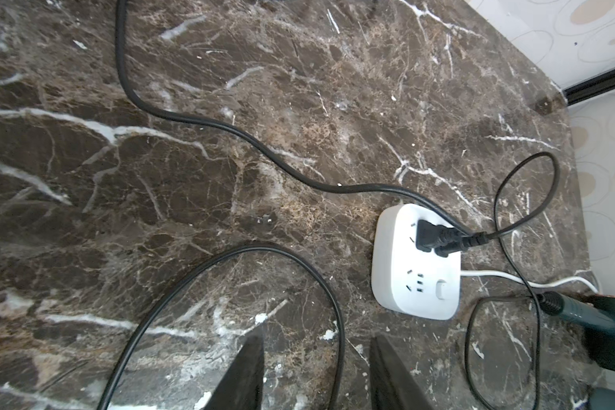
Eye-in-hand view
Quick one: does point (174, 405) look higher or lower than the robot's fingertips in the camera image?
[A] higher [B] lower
B
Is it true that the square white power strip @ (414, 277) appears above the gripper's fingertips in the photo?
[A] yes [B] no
A
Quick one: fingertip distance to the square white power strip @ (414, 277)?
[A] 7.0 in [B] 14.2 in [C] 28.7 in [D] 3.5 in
A
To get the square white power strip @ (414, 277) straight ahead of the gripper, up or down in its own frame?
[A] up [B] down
B
